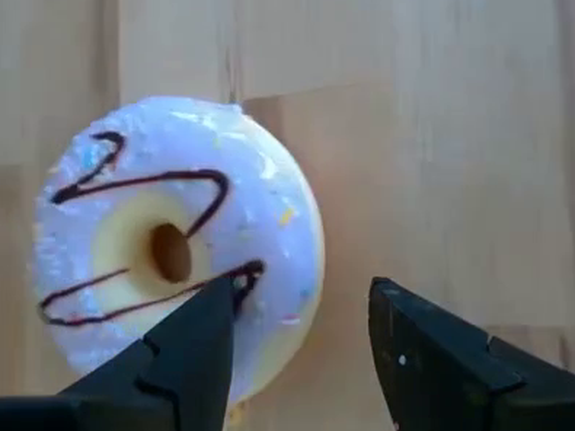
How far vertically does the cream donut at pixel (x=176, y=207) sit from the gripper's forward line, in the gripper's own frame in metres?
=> up by 0.018 m
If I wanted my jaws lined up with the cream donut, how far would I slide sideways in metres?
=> left by 0.030 m
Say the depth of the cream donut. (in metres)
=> approximately 0.113 m
